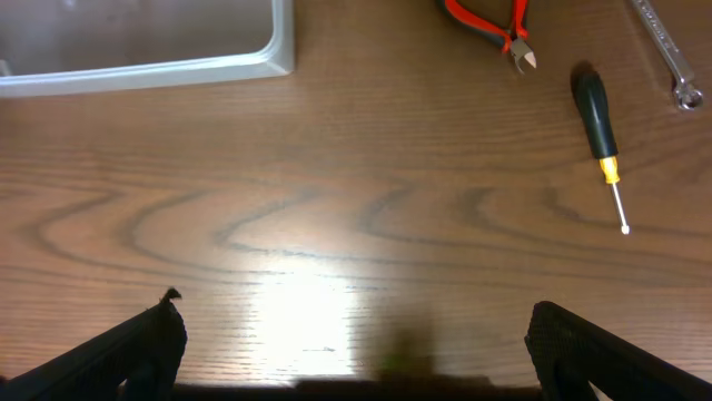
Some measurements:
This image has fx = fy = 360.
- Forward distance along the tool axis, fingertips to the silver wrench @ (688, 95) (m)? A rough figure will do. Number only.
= 0.25
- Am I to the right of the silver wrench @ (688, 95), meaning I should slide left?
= No
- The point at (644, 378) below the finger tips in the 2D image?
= Yes
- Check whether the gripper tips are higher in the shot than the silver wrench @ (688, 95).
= No
